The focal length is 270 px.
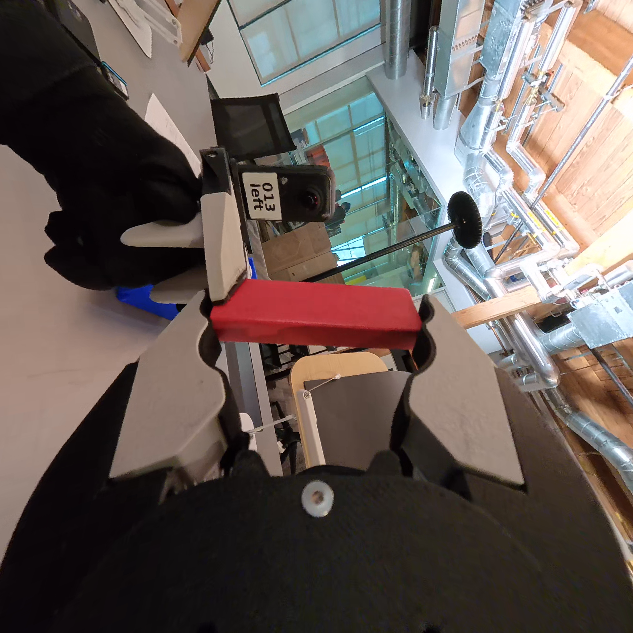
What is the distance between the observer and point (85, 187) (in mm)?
159

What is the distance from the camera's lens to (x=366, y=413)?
505 millimetres

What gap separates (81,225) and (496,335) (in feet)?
14.828

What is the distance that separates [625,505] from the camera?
2.979 meters

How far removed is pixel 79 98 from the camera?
0.156 meters

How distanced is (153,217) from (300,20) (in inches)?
219.61

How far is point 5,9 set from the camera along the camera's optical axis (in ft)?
0.446

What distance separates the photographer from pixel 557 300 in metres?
2.533

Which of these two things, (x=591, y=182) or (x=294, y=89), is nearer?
(x=591, y=182)

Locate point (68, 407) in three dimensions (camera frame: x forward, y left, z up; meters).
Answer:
(0.269, 0.251, -0.093)

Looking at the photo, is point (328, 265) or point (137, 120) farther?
point (328, 265)

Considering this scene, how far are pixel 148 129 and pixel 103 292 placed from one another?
0.268 meters

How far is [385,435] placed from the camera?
501 mm

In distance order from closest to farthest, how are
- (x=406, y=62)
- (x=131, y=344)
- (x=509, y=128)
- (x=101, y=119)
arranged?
(x=101, y=119), (x=131, y=344), (x=509, y=128), (x=406, y=62)

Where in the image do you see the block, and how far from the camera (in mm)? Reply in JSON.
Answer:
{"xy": [313, 316], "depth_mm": 114}

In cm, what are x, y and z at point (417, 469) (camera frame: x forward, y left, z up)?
(7.2, -2.7, -4.1)

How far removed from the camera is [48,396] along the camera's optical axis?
256 mm

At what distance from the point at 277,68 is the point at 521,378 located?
18.608 ft

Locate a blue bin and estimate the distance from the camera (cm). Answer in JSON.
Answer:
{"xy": [137, 298], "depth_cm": 36.9}
